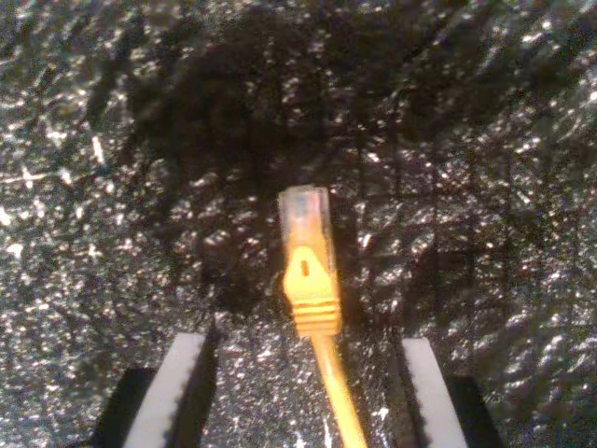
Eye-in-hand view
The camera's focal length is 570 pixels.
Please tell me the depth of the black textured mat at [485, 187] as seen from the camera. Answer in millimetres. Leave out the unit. 141
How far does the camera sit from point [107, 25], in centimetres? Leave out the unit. 12.1
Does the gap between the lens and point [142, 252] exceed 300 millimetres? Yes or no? no
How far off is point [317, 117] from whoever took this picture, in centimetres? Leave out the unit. 13.2
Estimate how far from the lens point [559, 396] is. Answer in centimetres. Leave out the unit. 17.1
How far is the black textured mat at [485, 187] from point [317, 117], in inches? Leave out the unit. 1.8
